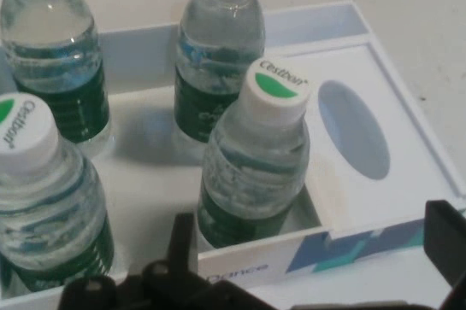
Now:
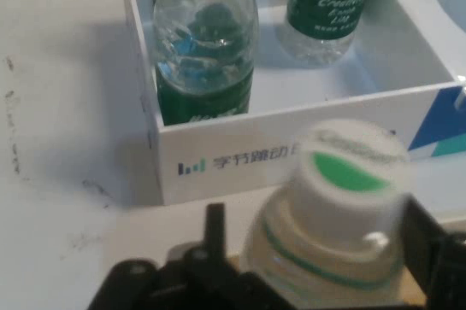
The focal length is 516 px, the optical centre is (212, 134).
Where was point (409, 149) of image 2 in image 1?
[286, 272]
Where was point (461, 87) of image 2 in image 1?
[327, 232]
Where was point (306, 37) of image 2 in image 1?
[192, 139]
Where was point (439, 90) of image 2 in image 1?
[305, 236]
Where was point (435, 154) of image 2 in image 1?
[316, 270]
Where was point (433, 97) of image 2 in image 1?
[300, 241]
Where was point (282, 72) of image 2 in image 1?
[172, 169]
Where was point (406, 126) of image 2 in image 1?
[278, 260]
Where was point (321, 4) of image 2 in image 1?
[201, 117]
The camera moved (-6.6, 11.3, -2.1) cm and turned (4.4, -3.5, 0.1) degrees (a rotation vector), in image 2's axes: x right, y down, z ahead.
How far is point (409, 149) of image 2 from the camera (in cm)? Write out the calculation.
Match in image 1: (286, 272)
Lens distortion: small
With the camera's turn undone = (286, 272) rotated by (-4.4, 3.5, -0.1) degrees = (321, 317)
Shift in y = 317 − 149 = 168 px
Pixels from centre = 317 − 134 = 183 px
Depth = (focal length × move down − pixels from centre × move ahead) / shift = (516 × 11.3 − 183 × (-2.1)) / 168 = (5830.8 − (-384.3)) / 168 = 6215.1 / 168 = 37.0 cm
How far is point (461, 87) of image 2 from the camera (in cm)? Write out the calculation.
Match in image 1: (327, 232)
Lens distortion: small
With the camera's turn undone = (327, 232) rotated by (-4.4, 3.5, -0.1) degrees = (363, 275)
Shift in y = 275 − 87 = 188 px
Pixels from centre = 275 − 134 = 141 px
Depth = (focal length × move down − pixels from centre × move ahead) / shift = (516 × 11.3 − 141 × (-2.1)) / 188 = (5830.8 − (-296.1)) / 188 = 6126.9 / 188 = 32.6 cm
